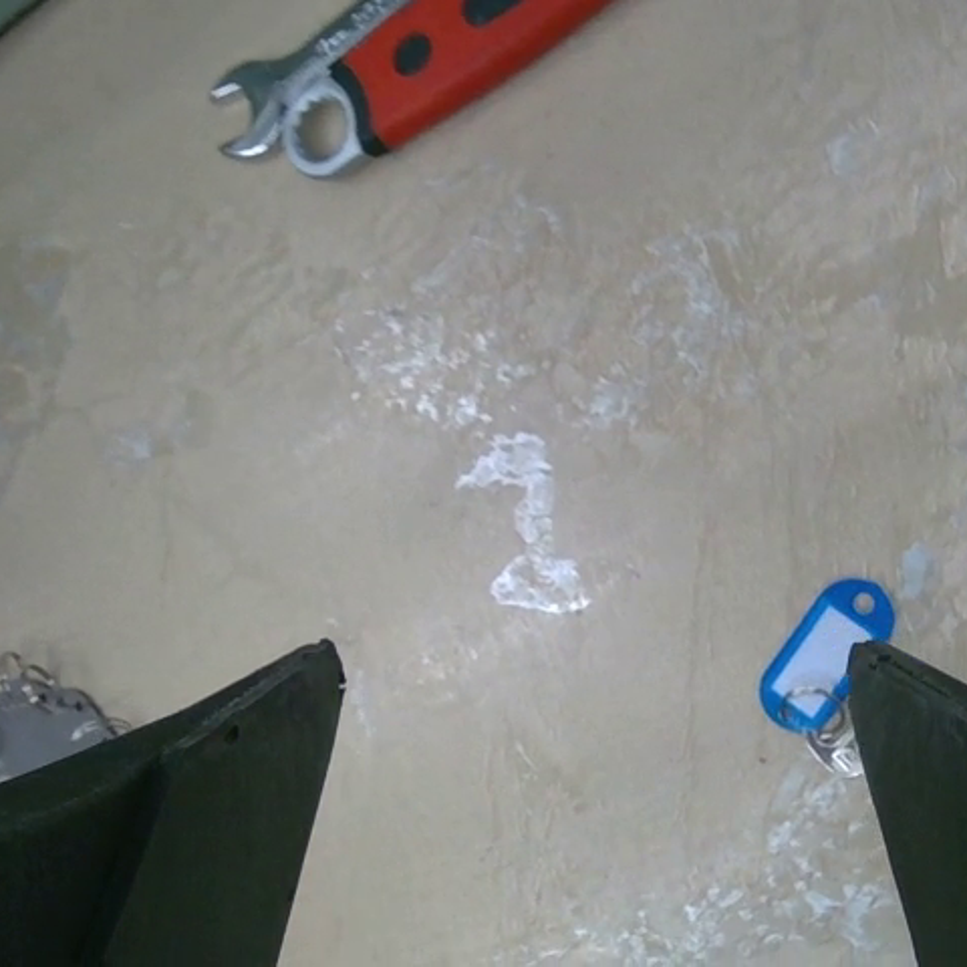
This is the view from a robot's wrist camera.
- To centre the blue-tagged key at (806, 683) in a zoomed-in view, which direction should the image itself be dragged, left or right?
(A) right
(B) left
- (B)
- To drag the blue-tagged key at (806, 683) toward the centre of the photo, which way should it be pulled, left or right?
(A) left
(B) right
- (A)
